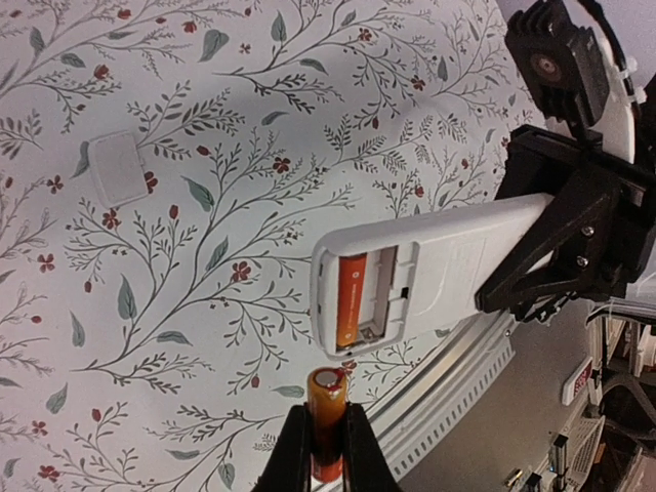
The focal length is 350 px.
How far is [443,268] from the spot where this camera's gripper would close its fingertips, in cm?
6.9

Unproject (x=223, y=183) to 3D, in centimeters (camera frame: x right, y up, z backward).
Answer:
(-7.4, 4.2, -24.8)

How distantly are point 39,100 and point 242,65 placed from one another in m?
0.161

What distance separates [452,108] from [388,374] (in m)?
0.295

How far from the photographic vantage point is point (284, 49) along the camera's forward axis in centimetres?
26.4

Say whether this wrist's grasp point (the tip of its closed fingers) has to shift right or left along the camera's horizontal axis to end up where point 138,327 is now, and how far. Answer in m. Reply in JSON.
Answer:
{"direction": "left", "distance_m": 0.134}

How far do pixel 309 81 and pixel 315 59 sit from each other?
0.023 m

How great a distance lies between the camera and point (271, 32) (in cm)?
25.8

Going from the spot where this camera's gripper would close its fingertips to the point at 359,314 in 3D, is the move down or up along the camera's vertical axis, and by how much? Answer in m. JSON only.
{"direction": "up", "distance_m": 0.025}

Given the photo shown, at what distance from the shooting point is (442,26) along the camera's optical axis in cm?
35.1

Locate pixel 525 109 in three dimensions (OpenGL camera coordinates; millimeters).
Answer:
(296, 194, -434)

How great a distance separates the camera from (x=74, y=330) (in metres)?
0.199

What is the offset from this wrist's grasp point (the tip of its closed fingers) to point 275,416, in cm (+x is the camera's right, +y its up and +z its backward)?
(-4.3, -9.8, -18.0)

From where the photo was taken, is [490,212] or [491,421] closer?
[490,212]

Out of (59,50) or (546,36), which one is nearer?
(546,36)

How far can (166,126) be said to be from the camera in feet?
0.742

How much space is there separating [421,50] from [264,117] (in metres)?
0.204

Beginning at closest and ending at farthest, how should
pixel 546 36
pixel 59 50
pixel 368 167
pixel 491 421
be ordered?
pixel 546 36, pixel 59 50, pixel 368 167, pixel 491 421

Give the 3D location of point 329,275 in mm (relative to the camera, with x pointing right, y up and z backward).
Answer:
(1, -11, -109)

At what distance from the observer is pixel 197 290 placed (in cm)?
24.2

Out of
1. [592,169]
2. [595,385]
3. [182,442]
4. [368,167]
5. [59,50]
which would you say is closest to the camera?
[592,169]

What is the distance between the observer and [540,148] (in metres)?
0.157

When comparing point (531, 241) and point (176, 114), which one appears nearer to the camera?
point (531, 241)

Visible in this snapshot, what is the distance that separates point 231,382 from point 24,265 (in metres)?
0.181

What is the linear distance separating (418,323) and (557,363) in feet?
1.874

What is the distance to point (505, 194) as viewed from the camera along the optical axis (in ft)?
0.524

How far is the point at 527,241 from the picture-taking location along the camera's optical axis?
13.5 cm
